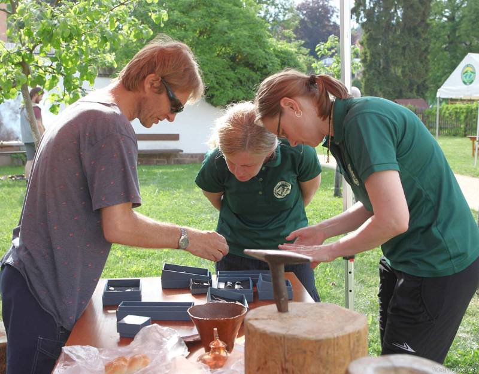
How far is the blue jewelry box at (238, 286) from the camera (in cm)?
193.7
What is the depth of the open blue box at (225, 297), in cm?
172.3
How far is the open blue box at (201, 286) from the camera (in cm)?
192.7
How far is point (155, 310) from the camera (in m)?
1.594
